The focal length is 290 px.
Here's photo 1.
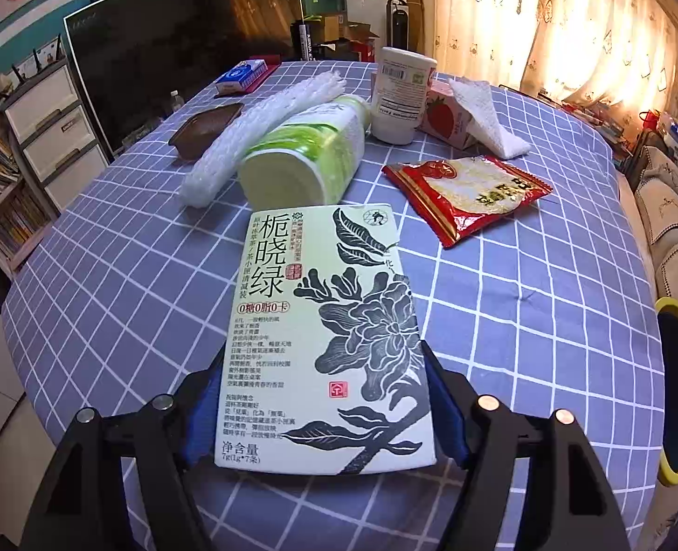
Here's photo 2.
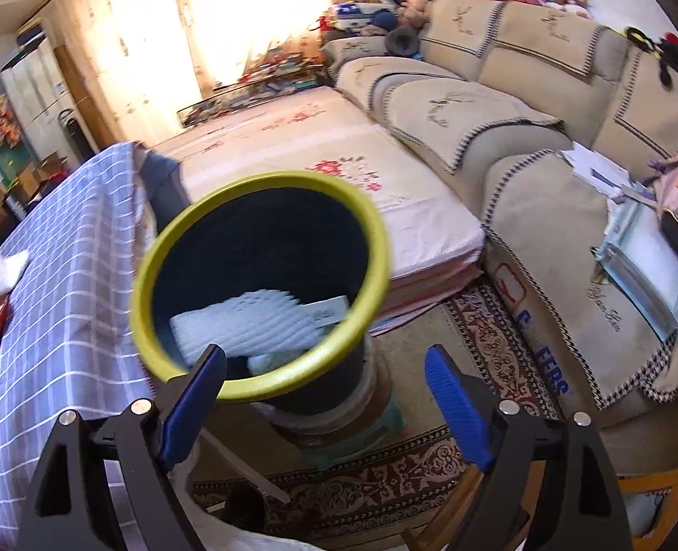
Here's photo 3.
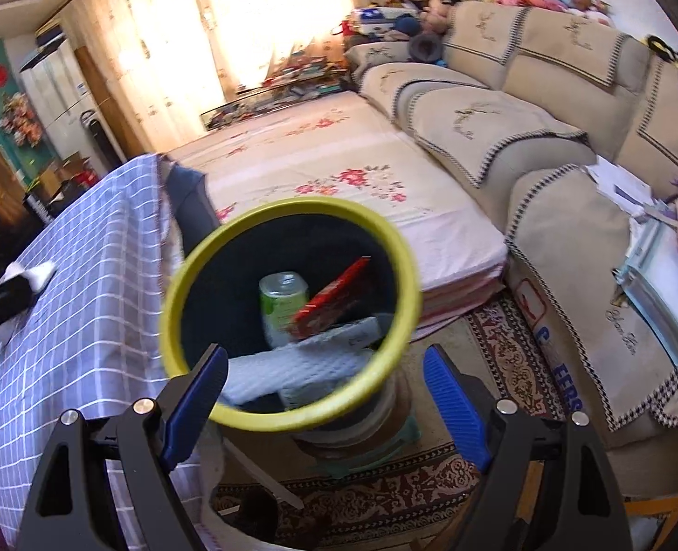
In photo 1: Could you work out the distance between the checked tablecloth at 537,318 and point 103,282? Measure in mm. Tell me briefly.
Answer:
Best guess: 279 mm.
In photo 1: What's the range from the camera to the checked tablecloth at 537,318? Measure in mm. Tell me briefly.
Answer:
Looks like 129 mm.
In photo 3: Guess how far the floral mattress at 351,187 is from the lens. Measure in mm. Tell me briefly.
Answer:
1113 mm or so.
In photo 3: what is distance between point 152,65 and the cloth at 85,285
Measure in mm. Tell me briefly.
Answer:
Roughly 2747 mm in a straight line.
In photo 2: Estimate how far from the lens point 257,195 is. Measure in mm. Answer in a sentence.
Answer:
That's 297 mm.
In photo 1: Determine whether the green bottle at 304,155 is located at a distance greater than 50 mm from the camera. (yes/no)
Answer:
Yes
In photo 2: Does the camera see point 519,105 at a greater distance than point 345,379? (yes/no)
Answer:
Yes
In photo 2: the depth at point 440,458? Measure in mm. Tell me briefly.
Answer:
629 mm.
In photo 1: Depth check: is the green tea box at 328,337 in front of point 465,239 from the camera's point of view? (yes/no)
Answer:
Yes
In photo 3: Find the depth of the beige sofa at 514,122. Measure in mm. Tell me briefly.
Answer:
717 mm from the camera.
